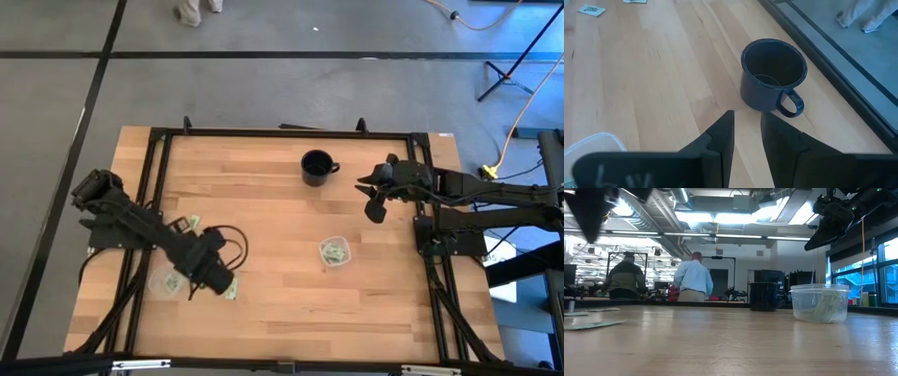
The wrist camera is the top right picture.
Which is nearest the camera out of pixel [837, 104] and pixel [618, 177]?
That's pixel [618, 177].

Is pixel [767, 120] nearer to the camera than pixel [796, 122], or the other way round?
That would be pixel [767, 120].

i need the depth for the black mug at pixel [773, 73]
The depth is 13.1 in.

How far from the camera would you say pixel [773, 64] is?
Pixel [773, 64] sits about 12.6 in away.

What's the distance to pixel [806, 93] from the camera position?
Pixel [806, 93] sits about 13.5 in away.

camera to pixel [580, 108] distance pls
I'd say 11.4 in.

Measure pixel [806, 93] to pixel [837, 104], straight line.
About 2.6 in.

